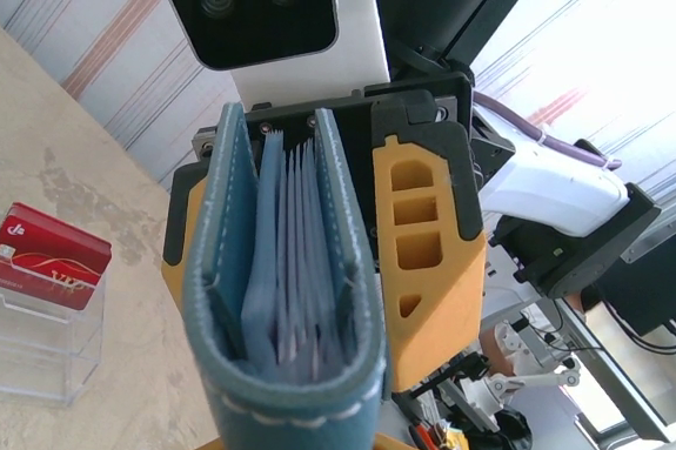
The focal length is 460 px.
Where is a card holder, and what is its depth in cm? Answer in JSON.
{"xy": [282, 308], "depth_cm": 6.0}
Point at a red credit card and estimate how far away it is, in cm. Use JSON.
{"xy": [68, 257], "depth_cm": 37.3}
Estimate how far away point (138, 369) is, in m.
0.454
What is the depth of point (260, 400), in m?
0.042
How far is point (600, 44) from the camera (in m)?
0.666
